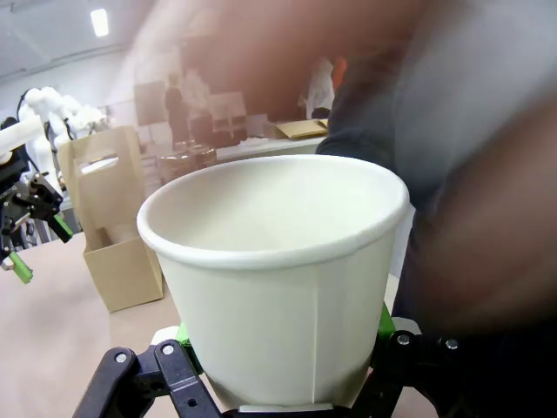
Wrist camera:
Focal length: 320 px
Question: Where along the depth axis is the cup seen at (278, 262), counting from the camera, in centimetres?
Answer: 6.4 cm.

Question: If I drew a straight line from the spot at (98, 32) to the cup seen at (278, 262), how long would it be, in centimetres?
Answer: 501.4 cm.

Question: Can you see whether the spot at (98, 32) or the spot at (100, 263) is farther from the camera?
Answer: The spot at (98, 32).

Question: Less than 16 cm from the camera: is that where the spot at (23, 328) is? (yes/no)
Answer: No.

